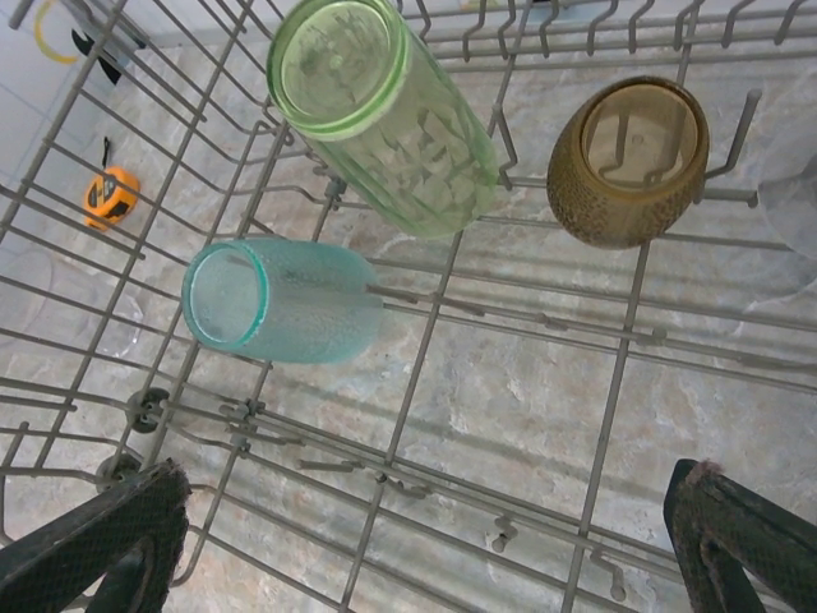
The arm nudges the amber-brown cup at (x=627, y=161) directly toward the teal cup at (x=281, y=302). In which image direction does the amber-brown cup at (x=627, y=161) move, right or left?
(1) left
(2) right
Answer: (1)
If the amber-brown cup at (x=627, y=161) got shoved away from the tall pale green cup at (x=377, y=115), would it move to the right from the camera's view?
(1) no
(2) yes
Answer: (2)
